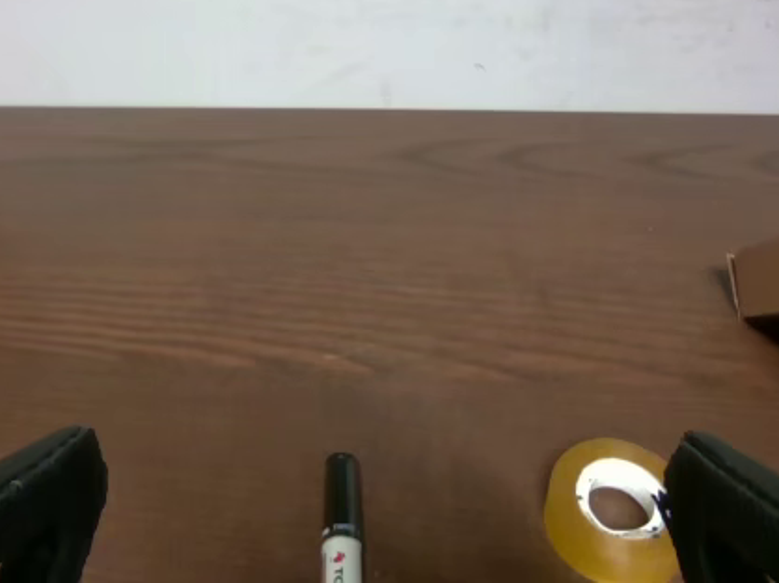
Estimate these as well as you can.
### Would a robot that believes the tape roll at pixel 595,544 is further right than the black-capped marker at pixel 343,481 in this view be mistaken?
no

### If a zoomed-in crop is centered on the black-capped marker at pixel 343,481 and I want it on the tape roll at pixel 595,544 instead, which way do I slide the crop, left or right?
right

